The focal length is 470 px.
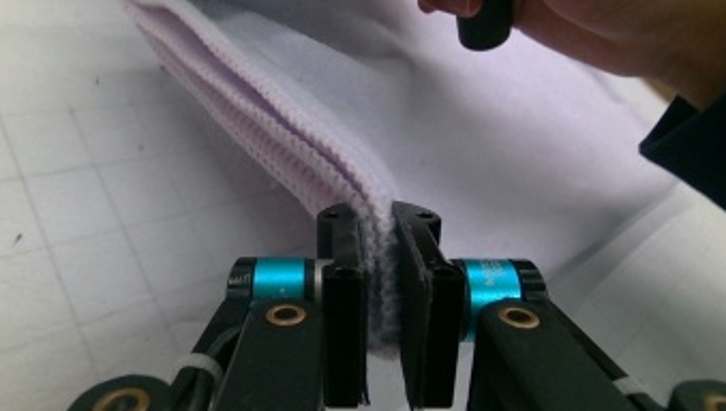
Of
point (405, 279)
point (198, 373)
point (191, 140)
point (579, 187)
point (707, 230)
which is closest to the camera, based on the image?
point (198, 373)

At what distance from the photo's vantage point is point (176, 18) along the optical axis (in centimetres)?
12.1

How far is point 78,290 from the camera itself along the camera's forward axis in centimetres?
11.4

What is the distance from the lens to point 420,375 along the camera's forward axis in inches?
3.15

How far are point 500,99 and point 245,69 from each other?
0.21m

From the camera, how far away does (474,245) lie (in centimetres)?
20.5

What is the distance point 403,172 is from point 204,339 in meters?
0.15

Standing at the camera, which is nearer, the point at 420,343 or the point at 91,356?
the point at 420,343

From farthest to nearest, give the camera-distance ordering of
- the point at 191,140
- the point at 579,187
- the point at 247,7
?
the point at 579,187
the point at 247,7
the point at 191,140

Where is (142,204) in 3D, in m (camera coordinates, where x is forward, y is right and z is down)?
(0.137, -0.068, 0.000)

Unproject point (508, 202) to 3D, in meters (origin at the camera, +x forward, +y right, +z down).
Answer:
(0.238, 0.072, -0.001)

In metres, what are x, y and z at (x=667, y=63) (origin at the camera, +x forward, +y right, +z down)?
(0.181, 0.112, -0.053)

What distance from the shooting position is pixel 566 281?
0.739 ft

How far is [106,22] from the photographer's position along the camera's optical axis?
17.6 cm

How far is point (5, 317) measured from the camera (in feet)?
0.33

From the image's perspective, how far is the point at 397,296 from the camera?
93 mm

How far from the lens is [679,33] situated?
16.9 cm

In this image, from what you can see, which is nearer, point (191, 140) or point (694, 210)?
point (191, 140)

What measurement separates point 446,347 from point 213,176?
0.357ft

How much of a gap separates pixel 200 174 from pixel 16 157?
2.08 inches

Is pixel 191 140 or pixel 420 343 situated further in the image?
pixel 191 140

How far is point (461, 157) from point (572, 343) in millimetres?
177

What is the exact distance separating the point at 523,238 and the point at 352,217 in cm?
15.5
